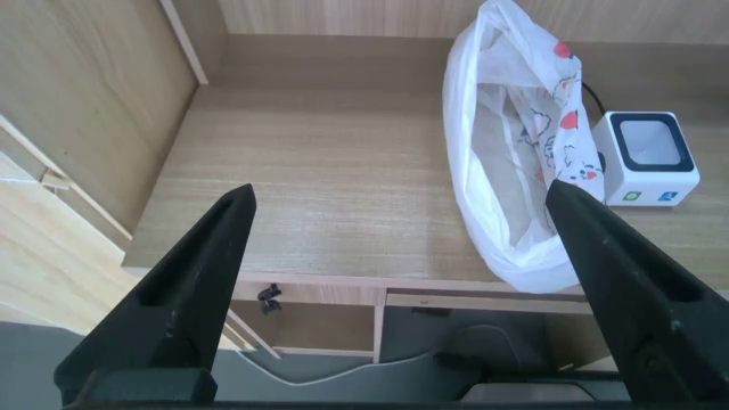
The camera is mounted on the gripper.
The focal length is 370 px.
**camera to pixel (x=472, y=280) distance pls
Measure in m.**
about 0.439 m

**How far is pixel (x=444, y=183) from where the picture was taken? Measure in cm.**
about 51.1 cm

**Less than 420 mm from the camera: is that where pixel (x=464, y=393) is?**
no

